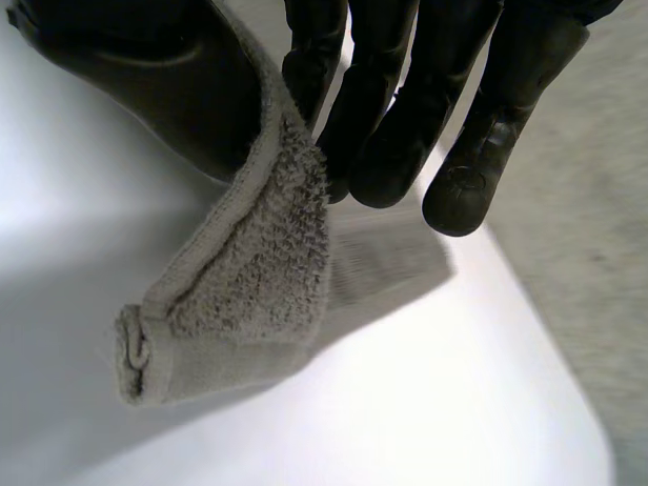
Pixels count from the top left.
- How far off is the spot at pixel (509,246) from whoever took this picture in cm? Leave out the unit.
= 60.7
- how much further back is the spot at pixel (456,303) compared to the spot at pixel (365,331)
[cm] Leave out the unit.
= 12.9
- Looking at this photo, what's the depth of the spot at pixel (101,280) in cm? Leave out the unit.
= 17.5
- If you measured straight from the spot at pixel (518,433) to the spot at pixel (355,336) with a ruler, what would you get in cm? Leave out the unit.
= 22.5
- Depth to the spot at pixel (576,85), please. [cm] Leave out the unit.
= 52.4
- What distance is the spot at pixel (518,433) from the camera at in cm? Leave out the unit.
= 37.8
